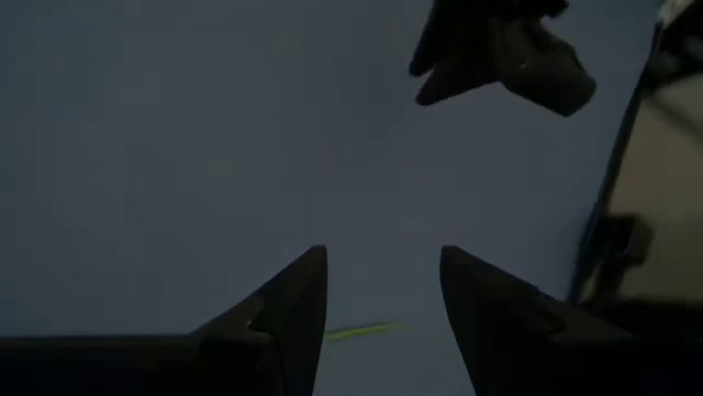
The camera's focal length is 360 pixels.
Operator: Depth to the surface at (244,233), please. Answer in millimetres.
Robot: 303 millimetres
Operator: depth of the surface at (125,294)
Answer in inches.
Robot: 10.9 inches
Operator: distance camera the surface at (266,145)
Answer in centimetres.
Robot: 31.6 centimetres
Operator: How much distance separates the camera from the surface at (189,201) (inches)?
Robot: 11.6 inches
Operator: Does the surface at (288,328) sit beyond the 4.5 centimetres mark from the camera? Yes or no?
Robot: Yes
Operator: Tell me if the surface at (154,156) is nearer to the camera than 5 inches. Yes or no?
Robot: No
